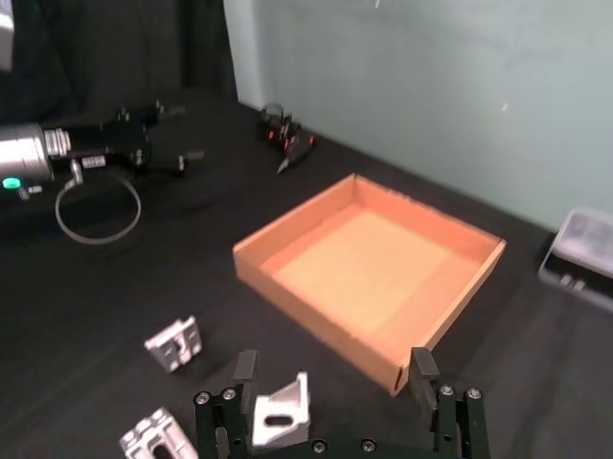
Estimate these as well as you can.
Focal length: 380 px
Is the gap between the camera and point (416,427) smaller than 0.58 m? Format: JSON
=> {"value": true}
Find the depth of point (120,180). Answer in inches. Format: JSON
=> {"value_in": 21.6}
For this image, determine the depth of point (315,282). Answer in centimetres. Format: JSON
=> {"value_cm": 39.7}
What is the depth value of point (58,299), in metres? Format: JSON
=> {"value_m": 0.375}
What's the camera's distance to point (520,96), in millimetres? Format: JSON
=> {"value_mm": 677}
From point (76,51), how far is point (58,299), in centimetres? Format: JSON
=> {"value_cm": 61.4}
